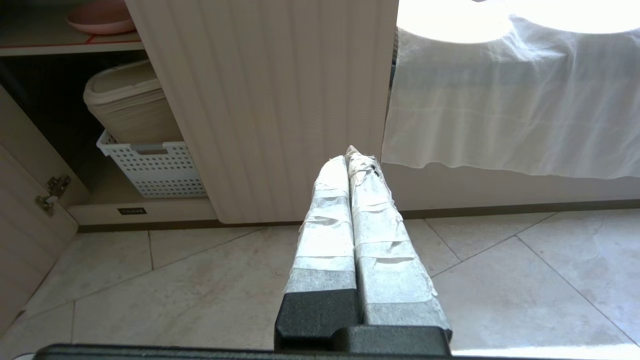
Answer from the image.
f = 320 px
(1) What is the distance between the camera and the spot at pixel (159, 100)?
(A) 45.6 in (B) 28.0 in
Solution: B
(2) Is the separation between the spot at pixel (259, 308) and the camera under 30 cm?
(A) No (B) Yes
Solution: A
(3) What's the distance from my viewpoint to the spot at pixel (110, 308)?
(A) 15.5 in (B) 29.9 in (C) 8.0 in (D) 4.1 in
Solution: B
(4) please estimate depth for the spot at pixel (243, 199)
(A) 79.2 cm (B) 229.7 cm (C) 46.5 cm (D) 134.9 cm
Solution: A
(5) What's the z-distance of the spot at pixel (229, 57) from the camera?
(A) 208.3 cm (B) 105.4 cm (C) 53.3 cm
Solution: C
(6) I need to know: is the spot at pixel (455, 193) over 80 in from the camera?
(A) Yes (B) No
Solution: B
